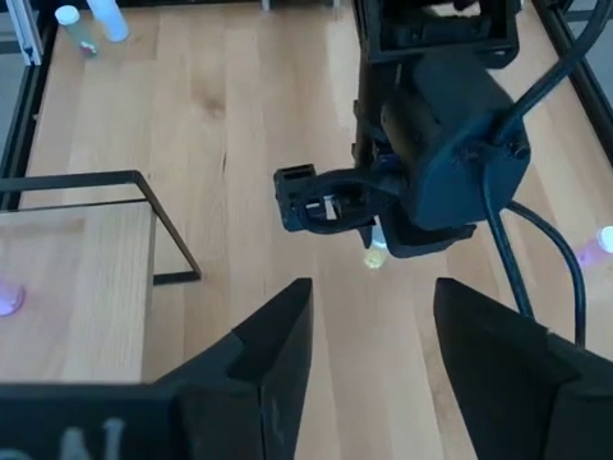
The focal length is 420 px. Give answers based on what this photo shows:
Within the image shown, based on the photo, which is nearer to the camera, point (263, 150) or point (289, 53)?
point (263, 150)

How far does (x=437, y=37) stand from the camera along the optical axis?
20.1cm

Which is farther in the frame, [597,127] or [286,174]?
[597,127]

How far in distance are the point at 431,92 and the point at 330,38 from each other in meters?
0.457

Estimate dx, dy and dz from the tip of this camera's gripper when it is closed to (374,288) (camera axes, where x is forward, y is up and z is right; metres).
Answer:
(0.328, -0.045, 0.057)

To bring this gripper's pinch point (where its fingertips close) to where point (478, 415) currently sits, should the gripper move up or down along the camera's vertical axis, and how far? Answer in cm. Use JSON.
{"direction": "down", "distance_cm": 1.9}

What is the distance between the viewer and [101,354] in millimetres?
269

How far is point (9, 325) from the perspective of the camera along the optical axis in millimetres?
278

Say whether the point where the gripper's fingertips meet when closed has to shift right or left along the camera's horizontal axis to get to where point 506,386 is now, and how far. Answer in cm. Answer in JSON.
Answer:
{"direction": "right", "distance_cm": 1.8}

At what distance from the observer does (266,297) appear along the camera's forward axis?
43.4 cm

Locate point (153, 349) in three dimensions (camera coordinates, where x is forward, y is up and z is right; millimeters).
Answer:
(413, -118, -150)

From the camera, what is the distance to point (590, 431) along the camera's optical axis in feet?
0.160

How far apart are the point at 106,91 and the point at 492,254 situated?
1.737 ft

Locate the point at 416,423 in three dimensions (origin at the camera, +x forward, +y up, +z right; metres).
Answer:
(0.381, -0.182, 0.104)

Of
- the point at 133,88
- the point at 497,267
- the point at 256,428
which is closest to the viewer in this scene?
the point at 256,428

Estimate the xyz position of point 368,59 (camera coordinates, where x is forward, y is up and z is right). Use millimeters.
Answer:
(206, 87, 32)

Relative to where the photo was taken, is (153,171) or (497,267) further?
(153,171)

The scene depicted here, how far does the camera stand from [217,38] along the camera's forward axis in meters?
0.592

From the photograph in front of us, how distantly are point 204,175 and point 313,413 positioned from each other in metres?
0.292

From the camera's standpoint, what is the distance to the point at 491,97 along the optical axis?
17.2 cm

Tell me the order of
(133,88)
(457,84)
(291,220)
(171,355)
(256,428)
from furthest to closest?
(133,88), (171,355), (291,220), (457,84), (256,428)

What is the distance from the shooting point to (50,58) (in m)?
0.581

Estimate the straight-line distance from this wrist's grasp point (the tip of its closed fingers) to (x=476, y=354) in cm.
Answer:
3.6

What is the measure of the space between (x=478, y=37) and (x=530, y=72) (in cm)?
44.4

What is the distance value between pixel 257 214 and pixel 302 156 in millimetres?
94

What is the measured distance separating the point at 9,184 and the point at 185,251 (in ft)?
0.479

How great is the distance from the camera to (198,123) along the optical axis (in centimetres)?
53.0
